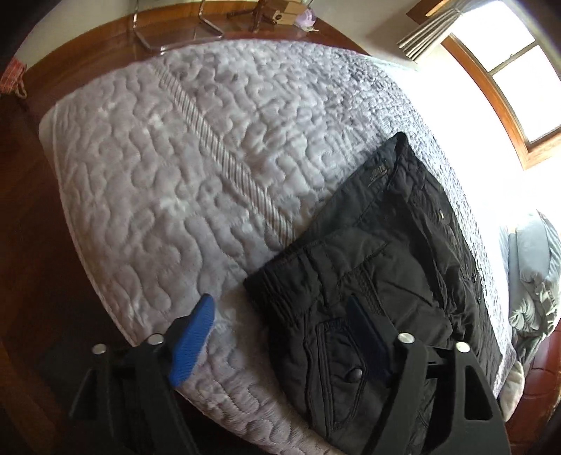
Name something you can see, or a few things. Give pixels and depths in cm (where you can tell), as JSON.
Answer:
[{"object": "quilt", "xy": [196, 182], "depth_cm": 14.9}, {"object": "bed", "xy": [175, 182], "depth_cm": 14.2}, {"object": "window", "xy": [508, 84]}, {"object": "pants", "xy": [379, 266]}]

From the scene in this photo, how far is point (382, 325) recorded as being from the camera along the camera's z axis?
0.259 ft

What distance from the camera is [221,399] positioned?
0.12 m

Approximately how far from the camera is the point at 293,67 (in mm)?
233

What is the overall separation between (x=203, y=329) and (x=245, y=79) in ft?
0.77

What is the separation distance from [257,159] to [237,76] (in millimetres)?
112

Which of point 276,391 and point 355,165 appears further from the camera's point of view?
point 355,165

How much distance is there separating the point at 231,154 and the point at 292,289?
0.386 ft

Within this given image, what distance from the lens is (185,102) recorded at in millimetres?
159

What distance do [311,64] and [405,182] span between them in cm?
23.5

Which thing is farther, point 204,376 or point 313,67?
point 313,67

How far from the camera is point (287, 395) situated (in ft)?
0.41

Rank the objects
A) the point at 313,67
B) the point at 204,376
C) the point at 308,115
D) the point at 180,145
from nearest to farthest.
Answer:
the point at 204,376 < the point at 180,145 < the point at 308,115 < the point at 313,67

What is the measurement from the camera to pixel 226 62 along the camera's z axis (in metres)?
0.18

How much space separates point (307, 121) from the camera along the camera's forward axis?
0.20 m

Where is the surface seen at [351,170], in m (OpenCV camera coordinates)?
(0.074, -0.070, 0.207)

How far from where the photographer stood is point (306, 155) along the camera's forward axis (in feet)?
0.60

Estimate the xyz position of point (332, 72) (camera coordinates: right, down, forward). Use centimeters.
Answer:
(8.9, -28.2, 27.8)
